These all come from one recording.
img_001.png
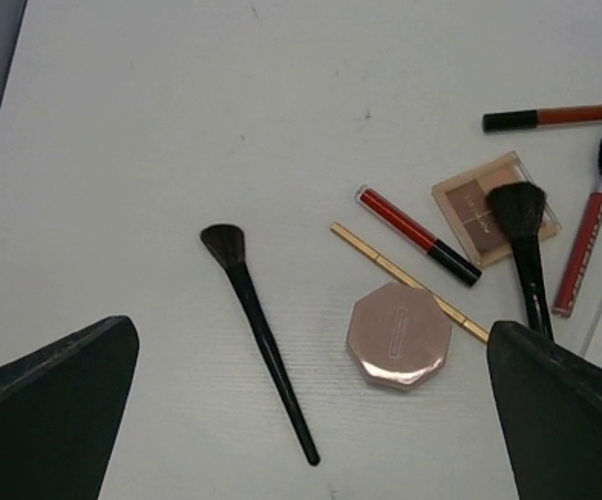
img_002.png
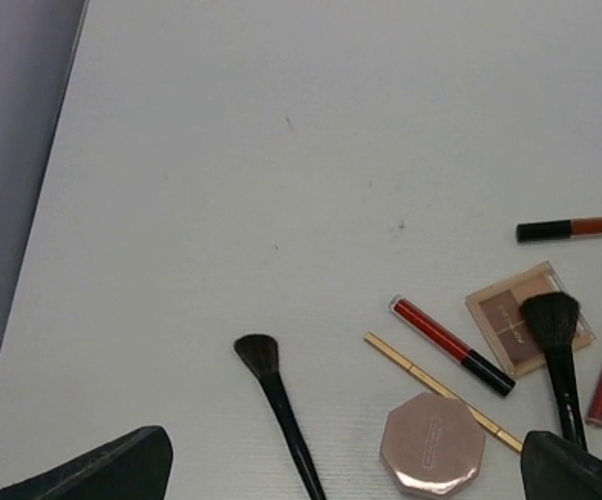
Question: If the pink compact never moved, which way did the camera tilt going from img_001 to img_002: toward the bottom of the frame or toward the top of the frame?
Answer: toward the top of the frame

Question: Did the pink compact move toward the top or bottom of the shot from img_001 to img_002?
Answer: bottom

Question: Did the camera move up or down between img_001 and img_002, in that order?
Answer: up

